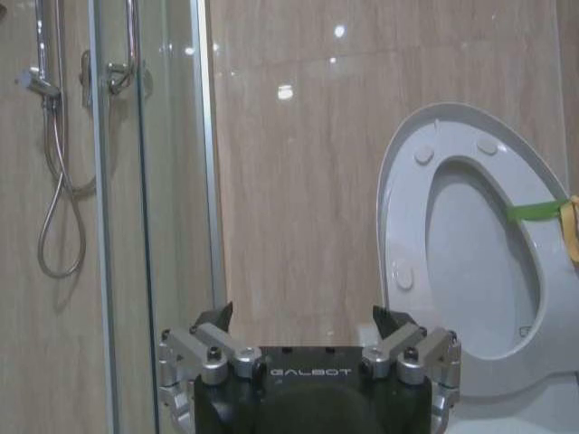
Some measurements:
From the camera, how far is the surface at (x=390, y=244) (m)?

about 0.560 meters

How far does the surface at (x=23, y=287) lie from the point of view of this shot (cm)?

about 83.4 centimeters

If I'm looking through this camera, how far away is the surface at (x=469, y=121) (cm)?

about 64.9 centimeters

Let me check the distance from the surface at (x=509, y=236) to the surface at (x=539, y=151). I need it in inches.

about 18.0 inches

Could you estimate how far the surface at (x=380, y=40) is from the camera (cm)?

about 89.3 centimeters

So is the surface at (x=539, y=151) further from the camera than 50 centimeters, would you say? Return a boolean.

true

